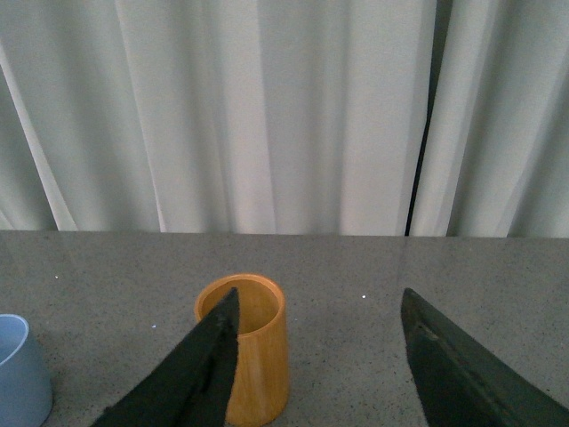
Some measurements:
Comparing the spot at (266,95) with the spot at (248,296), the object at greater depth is the spot at (266,95).
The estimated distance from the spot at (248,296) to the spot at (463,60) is 43 centimeters.
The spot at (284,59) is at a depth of 50 centimeters.
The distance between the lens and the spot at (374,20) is 46 centimeters.
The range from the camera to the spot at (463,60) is 48 centimeters.
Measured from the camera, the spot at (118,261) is 59 centimeters away.
